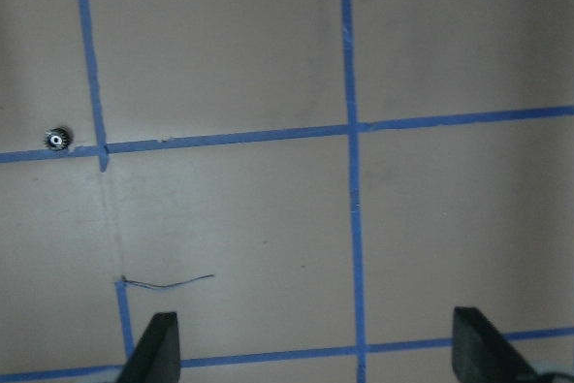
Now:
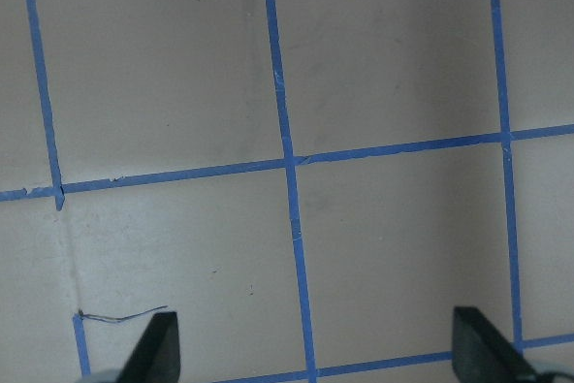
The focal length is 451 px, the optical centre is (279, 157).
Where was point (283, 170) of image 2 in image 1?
[345, 137]
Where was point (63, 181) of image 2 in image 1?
[108, 140]
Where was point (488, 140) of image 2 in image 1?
[573, 112]
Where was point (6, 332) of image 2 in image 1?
[47, 294]
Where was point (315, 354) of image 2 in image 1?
[366, 330]
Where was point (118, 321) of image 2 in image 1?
[163, 288]
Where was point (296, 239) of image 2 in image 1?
[354, 212]
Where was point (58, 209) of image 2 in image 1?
[102, 170]
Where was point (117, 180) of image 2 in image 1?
[165, 142]
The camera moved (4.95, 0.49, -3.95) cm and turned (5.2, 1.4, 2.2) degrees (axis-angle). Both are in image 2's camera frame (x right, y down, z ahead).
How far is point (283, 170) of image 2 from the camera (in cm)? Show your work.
In image 1: (345, 137)
Lens distortion: small
Without the rotation = (345, 137) rotated by (-5.2, -1.4, -2.2) degrees = (334, 176)
Disparity in x = 334 - 283 = 51 px
Pixels from centre = 334 - 279 = 55 px
Depth = (focal length * move right - pixels from centre * move ahead) / disparity = (451 * 4.95 - 55 * (-3.95)) / 51 = (2232.45 - (-217.25)) / 51 = 2449.7 / 51 = 48.0 cm
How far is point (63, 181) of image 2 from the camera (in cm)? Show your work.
In image 1: (108, 140)
Lens distortion: small
Without the rotation = (108, 140) rotated by (-5.2, -1.4, -2.2) degrees = (95, 188)
Disparity in x = 95 - 63 = 32 px
Pixels from centre = 95 - 279 = -184 px
Depth = (focal length * move right - pixels from centre * move ahead) / disparity = (451 * 4.95 - (-184) * (-3.95)) / 32 = (2232.45 - 726.8) / 32 = 1505.65 / 32 = 47.1 cm
